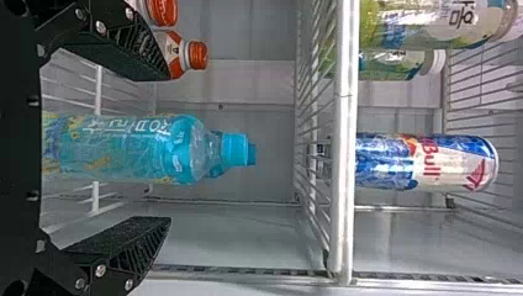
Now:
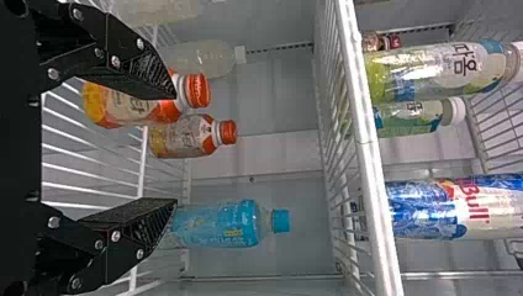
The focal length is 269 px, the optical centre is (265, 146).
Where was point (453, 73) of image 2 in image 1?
[447, 23]
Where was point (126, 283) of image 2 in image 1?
[89, 204]
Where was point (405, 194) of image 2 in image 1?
[371, 147]
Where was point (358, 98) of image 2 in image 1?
[346, 43]
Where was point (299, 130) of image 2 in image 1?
[275, 59]
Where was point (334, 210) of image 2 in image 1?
[301, 146]
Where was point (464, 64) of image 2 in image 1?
[461, 15]
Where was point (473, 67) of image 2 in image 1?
[468, 19]
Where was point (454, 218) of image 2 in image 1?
[409, 174]
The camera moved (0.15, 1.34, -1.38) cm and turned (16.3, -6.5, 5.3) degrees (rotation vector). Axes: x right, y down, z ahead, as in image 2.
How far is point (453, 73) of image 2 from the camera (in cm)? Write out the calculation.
Same point in image 1: (447, 23)
Lens distortion: small
Corrected for the turn = (447, 23) rotated by (-16.3, 6.5, -5.3) degrees = (466, 84)
Parallax in x = 466 - 453 = 13 px
Pixels from centre = 466 - 265 = 201 px
Depth = (focal length × move right - pixels from centre × move ahead) / parallax = (269 × 0.15 - 201 × (-1.38)) / 13 = (40.35 - (-277.38)) / 13 = 317.73 / 13 = 24.4 cm
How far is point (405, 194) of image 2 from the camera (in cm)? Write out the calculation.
Same point in image 1: (371, 147)
Lens distortion: small
Corrected for the turn = (371, 147) rotated by (-16.3, 6.5, -5.3) degrees = (417, 215)
Parallax in y = 215 - 194 = 21 px
Pixels from centre = 215 - 146 = 69 px
Depth = (focal length × move down - pixels from centre × move ahead) / parallax = (269 × 1.34 - 69 × (-1.38)) / 21 = (360.46 - (-95.22)) / 21 = 455.68 / 21 = 21.7 cm
